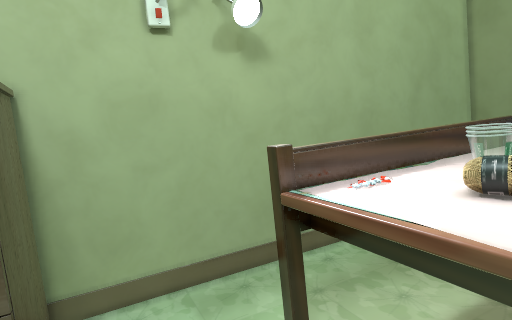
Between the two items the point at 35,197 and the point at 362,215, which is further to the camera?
the point at 35,197

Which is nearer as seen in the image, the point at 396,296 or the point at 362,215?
the point at 362,215

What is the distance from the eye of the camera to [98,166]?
1219 mm

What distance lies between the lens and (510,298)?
1.659ft

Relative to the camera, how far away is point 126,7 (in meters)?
1.23

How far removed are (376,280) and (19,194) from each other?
47.51 inches

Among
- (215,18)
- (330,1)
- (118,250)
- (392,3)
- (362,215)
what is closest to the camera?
(362,215)

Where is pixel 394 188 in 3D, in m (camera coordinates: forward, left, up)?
(0.817, -0.326, -0.067)

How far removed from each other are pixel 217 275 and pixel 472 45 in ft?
6.32

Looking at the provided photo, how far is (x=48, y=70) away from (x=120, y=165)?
38.4 centimetres

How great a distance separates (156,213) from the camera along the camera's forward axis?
131.4cm

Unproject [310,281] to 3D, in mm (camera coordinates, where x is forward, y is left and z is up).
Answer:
(1318, -207, -461)

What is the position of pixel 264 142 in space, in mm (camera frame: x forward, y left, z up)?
(1499, -37, 76)

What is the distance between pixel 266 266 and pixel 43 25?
3.991ft

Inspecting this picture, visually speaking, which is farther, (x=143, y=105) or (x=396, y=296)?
(x=143, y=105)

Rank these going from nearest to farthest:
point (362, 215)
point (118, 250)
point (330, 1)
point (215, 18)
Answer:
point (362, 215) < point (118, 250) < point (215, 18) < point (330, 1)

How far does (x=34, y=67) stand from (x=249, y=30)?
796 mm

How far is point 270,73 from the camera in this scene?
1.50 meters

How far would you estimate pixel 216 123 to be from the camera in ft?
4.59

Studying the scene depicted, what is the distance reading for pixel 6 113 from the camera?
1.00 meters

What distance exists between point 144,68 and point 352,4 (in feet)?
3.42

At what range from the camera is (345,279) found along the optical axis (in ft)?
4.28

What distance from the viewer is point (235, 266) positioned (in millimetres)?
1459
